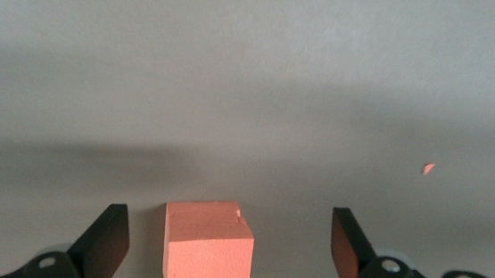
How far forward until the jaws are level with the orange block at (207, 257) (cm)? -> 6.2
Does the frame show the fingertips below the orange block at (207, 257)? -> no
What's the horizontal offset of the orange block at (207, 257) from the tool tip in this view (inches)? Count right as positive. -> -0.8
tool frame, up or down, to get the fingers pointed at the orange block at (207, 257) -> down
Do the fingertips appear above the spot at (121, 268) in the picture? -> yes
